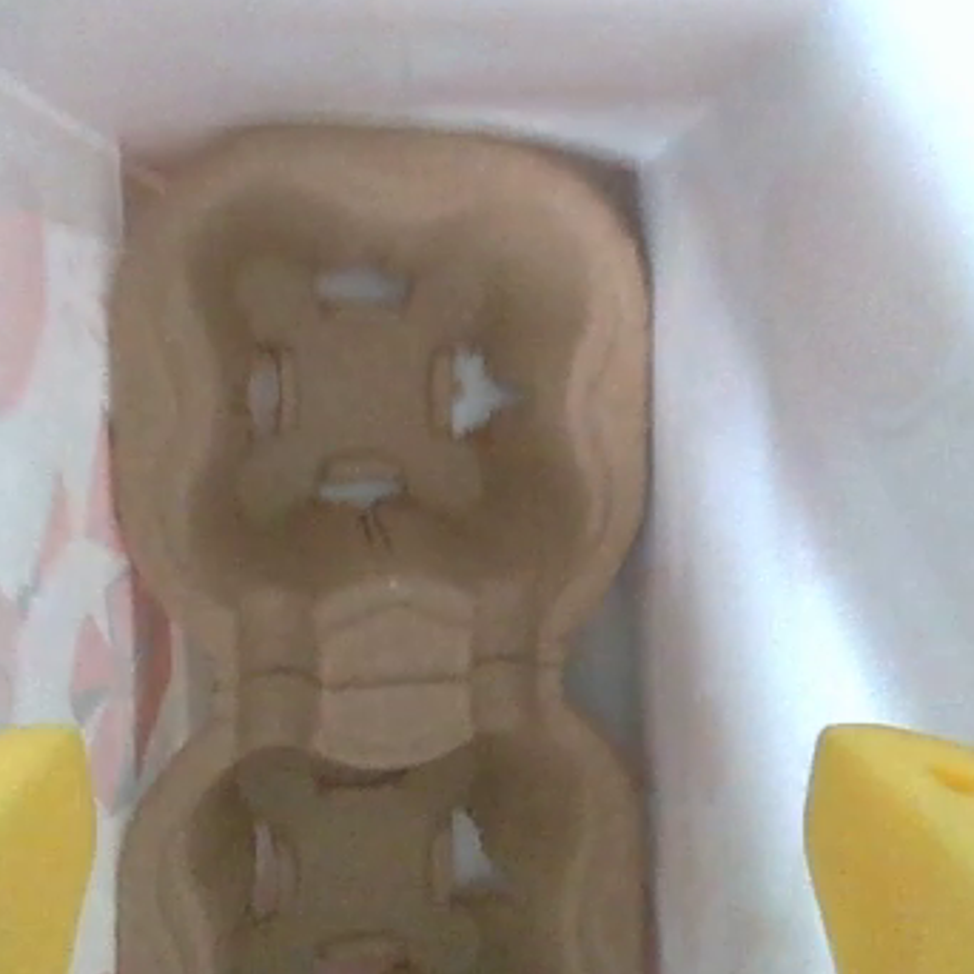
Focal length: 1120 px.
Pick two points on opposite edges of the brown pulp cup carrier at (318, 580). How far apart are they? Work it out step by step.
Real size ≈ 9.1 cm
Endpoints: (146, 580), (608, 580)
Apparent size = 608 - 146 = 462 px
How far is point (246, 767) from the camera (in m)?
0.226
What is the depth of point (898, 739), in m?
0.084
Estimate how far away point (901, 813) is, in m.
0.076
